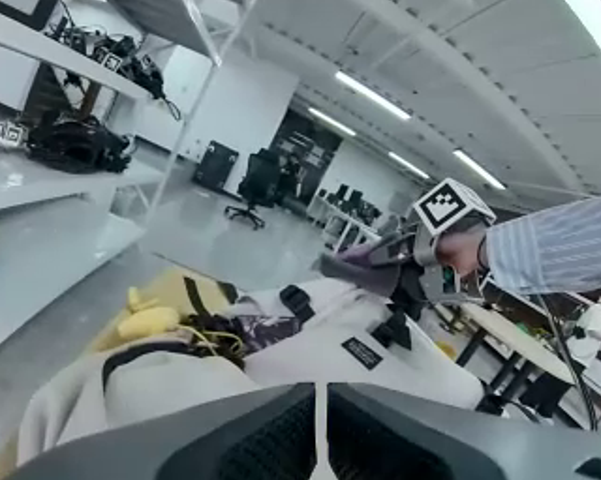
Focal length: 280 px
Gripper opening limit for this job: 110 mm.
Input: how far between the backpack at (x=273, y=349) and the cloth at (x=359, y=259)
Output: Around 0.26 m, point to point.
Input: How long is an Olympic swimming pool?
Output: 50 metres.
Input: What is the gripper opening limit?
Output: 110 mm.
Input: How far apart are the spot at pixel (x=384, y=92) and the spot at pixel (x=423, y=134) in real space, point to point?
Output: Looks like 1.02 m.
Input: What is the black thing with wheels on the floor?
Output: It is an office chair.
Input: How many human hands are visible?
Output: Just one.
Input: is the cloth at (x=359, y=259) closer than 0.2 m to the camera
Output: Nope
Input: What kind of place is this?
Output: An indoor lab or workshop.
